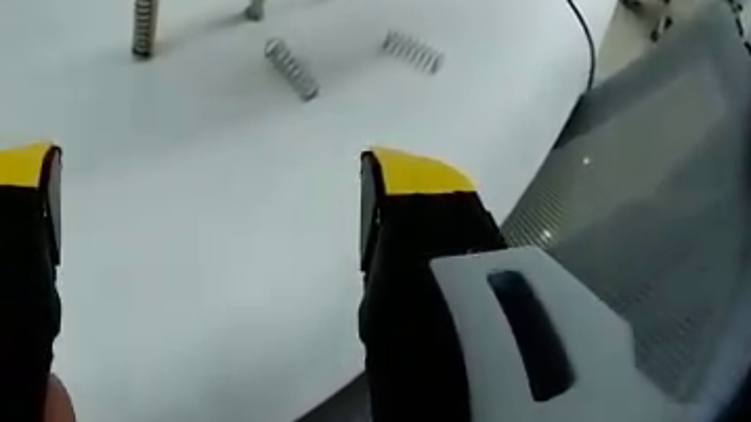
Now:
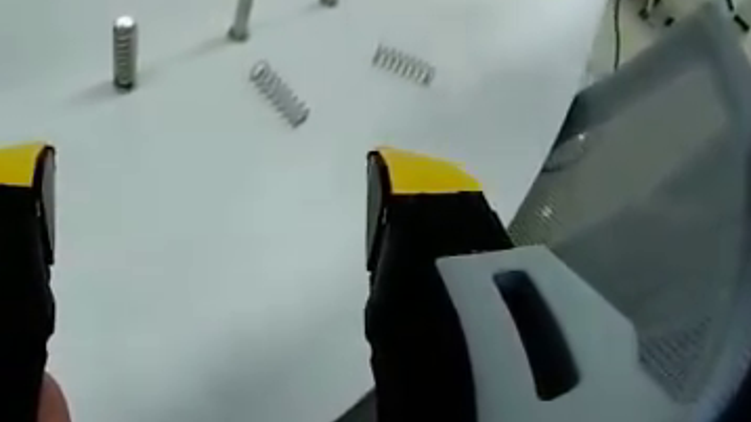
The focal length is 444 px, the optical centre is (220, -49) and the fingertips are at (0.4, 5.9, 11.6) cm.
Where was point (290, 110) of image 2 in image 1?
[302, 86]
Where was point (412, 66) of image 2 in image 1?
[421, 52]
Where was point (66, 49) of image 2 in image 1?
[85, 17]
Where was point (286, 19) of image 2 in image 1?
[301, 4]
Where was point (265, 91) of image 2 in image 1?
[278, 67]
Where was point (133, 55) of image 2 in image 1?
[153, 23]
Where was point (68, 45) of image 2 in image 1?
[88, 14]
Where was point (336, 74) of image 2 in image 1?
[347, 57]
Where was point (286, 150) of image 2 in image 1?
[296, 129]
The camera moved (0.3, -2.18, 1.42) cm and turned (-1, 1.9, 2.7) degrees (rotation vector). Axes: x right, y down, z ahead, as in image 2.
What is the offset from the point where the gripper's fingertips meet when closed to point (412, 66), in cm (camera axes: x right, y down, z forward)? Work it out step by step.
In image 1: (421, 52)
Lens distortion: large, but it has little effect on this depth
Without the rotation = (421, 52) rotated by (1, -1.9, -2.7) degrees = (407, 33)
Disparity in y = 33 - 66 = -33 px
Pixels from centre = 33 - (-49) = 82 px
Depth = (focal length * move down - pixels from centre * move ahead) / disparity = (444 * (-2.18) - 82 * 1.42) / (-33) = (-967.92 - 116.44) / (-33) = -1084.36 / (-33) = 32.9 cm
Right of the camera ≈ 15.6 cm
Down from the camera ≈ 9.4 cm
Offset = (right, down, depth) - fingertips = (15.6, 9.4, 32.9) - (0.4, 5.9, 11.6) = (15.2, 3.5, 21.3) cm
Would closing now pinch that exact spot? no
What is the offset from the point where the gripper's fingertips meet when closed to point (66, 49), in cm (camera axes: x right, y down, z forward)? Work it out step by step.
In image 1: (85, 17)
Lens distortion: small
Without the rotation = (85, 17) rotated by (1, -1.9, -2.7) degrees = (72, 16)
Disparity in y = 16 - 49 = -33 px
Pixels from centre = 16 - (-49) = 65 px
Depth = (focal length * move down - pixels from centre * move ahead) / disparity = (444 * (-2.18) - 65 * 1.42) / (-33) = (-967.92 - 92.3) / (-33) = -1060.22 / (-33) = 32.1 cm
Right of the camera ≈ -11.8 cm
Down from the camera ≈ 7.5 cm
Offset = (right, down, depth) - fingertips = (-11.8, 7.5, 32.1) - (0.4, 5.9, 11.6) = (-12.2, 1.6, 20.5) cm
Would closing now pinch that exact spot? no
